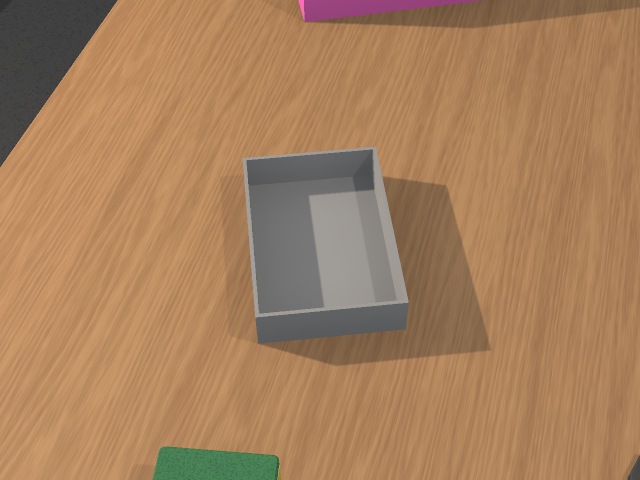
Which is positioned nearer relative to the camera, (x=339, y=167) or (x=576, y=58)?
(x=339, y=167)

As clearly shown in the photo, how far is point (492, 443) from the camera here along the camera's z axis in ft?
1.743

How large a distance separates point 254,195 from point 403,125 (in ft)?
0.436

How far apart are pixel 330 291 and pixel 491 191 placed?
147mm

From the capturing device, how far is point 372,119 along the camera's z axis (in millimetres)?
705

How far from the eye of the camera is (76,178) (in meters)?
0.669

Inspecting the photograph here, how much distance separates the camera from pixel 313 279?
1.983 feet

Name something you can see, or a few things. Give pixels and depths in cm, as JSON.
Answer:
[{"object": "tray", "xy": [322, 246], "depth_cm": 62.2}]

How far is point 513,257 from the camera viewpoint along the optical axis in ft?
2.029

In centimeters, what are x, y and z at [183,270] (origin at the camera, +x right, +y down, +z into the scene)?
(-9.1, 2.0, 61.4)

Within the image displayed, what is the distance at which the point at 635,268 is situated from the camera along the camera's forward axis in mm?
611

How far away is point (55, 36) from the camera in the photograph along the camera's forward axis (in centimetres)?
228.1

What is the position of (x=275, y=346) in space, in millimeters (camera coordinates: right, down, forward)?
(-28, 67, 575)

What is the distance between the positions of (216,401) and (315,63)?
12.49 inches

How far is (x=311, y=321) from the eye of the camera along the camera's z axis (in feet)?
1.850

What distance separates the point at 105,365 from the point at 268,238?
0.455 feet

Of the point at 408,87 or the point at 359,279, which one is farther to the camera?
the point at 408,87

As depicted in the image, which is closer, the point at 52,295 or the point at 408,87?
the point at 52,295
